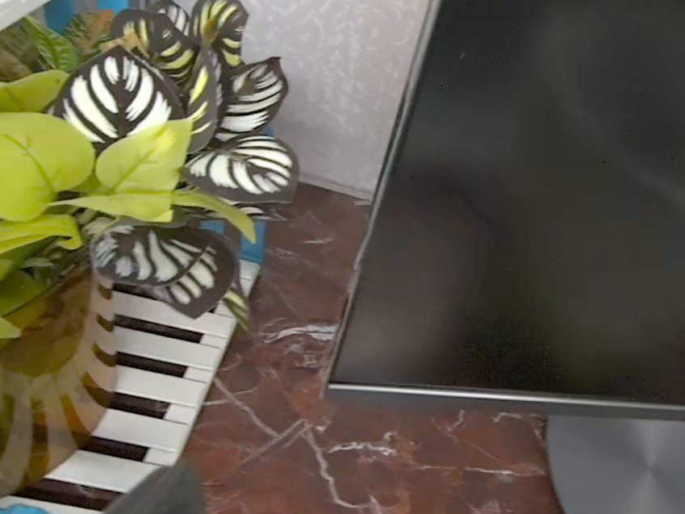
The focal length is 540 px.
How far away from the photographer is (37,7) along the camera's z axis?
36.3 cm

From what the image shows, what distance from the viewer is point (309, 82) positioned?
625mm

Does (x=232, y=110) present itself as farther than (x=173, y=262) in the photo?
Yes

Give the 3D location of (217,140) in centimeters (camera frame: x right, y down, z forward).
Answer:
(-6.4, -6.1, 31.0)

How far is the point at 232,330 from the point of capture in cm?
51.9

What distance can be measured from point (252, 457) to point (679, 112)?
39.6 cm

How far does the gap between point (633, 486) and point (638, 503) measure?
0.040 ft

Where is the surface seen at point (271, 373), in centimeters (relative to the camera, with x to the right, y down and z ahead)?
(-5.5, 9.1, 51.1)

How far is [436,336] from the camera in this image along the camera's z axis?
26.2 cm

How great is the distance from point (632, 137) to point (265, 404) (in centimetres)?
38.8

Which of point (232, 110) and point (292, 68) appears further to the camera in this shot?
point (292, 68)

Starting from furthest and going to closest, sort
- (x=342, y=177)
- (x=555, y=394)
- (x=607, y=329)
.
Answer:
(x=342, y=177)
(x=555, y=394)
(x=607, y=329)

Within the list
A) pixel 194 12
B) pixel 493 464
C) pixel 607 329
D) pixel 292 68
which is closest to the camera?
pixel 607 329

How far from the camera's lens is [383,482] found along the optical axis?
0.460 m

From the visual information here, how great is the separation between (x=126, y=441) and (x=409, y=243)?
1.030 feet

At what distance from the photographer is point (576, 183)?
0.190 meters

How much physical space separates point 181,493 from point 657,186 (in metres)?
0.179

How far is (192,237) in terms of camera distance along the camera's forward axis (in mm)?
260

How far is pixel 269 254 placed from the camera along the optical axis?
1.955ft

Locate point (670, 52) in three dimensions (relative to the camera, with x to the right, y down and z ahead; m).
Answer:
(0.102, -0.060, 0.148)

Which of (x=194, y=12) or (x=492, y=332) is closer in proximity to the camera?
(x=492, y=332)

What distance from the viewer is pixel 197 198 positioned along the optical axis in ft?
0.859

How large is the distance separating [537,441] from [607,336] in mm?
269
